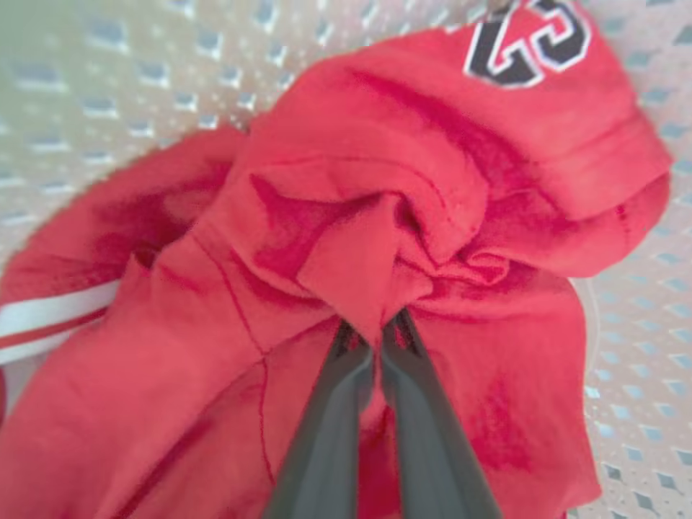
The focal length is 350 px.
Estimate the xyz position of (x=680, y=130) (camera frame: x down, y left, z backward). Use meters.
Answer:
(-0.034, -0.088, -0.085)

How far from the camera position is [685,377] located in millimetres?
117

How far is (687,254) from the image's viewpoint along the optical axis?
0.10 meters

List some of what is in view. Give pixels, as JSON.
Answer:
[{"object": "clothing", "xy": [354, 217]}]

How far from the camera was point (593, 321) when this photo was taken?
14.7 centimetres

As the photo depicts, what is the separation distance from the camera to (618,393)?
14.1 centimetres

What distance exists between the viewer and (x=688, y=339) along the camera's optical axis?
0.371 ft

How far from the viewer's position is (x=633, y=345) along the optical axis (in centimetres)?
13.4

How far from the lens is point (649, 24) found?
7.6 cm

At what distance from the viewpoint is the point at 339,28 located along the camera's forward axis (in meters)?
0.09
